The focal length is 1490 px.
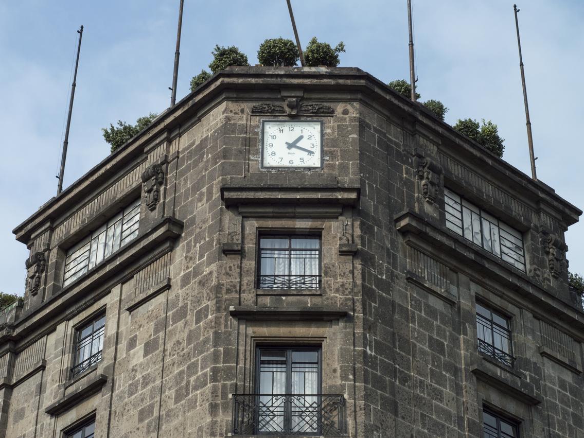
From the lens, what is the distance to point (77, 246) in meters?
44.9

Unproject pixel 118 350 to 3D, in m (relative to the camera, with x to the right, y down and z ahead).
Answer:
(-4.68, 3.55, 40.15)

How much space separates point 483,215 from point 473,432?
7757 mm

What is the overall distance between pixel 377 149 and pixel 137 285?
298 inches

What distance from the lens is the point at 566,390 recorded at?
42.3 m

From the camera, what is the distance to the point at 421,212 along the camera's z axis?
1609 inches

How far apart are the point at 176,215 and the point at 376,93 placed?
21.4 ft

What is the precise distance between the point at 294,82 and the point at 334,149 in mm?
2322

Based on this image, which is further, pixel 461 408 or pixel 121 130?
pixel 121 130

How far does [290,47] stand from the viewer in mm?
44720

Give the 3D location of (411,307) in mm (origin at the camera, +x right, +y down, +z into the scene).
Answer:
(3097, 2296, 38684)

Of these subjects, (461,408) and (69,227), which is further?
(69,227)

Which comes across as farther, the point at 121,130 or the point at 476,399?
the point at 121,130

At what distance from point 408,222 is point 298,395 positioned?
6188mm

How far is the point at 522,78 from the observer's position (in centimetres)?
4897

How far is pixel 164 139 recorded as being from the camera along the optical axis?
42721 mm

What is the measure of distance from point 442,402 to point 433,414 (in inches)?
23.5

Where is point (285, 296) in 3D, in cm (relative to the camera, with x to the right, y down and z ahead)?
(-16, 197, 3772)

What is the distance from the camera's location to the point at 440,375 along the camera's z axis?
38.2 meters

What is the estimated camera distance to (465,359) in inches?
1542

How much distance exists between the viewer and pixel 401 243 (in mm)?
39682
